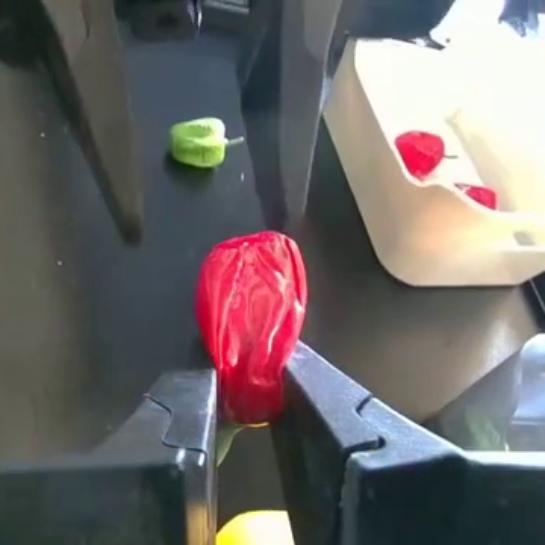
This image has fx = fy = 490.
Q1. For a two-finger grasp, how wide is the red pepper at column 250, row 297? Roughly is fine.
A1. 0.02 m

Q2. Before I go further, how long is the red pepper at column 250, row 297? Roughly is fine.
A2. 0.04 m

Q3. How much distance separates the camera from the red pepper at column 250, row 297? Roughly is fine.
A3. 0.10 m

